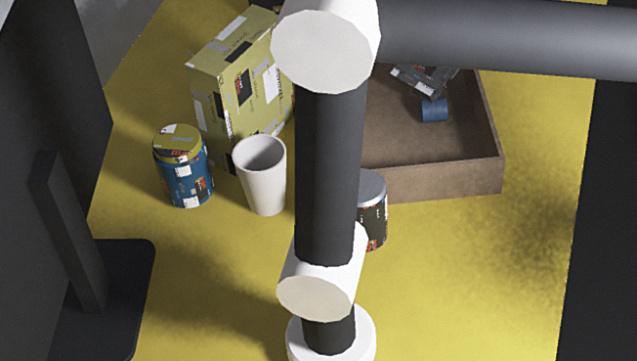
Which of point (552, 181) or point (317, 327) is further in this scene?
point (552, 181)

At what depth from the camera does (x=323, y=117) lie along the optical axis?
836 millimetres

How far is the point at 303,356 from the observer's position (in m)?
1.15

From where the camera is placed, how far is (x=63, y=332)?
1.23 m

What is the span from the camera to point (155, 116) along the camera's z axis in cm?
153.8

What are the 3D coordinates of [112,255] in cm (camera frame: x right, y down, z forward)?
(-30.5, 11.1, 132.1)

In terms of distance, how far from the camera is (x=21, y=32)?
1052 mm

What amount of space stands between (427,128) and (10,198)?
0.71 m

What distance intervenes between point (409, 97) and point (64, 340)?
0.69 metres

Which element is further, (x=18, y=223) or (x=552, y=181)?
(x=552, y=181)

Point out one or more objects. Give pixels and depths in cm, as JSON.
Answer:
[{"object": "jar", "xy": [183, 165], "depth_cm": 131.5}, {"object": "monitor", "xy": [27, 214], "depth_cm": 106.1}, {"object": "cylinder", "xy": [434, 111], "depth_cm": 145.0}, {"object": "box", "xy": [239, 86], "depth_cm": 133.4}]

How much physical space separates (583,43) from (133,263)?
2.495ft

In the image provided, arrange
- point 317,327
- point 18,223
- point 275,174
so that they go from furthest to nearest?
point 275,174
point 317,327
point 18,223

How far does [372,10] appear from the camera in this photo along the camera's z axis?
0.76m

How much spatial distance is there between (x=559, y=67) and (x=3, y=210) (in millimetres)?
615

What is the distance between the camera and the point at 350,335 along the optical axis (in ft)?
3.73

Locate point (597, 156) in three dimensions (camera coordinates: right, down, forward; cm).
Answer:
(78.1, -6.8, 248.7)

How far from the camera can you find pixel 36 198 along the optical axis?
107.4 centimetres
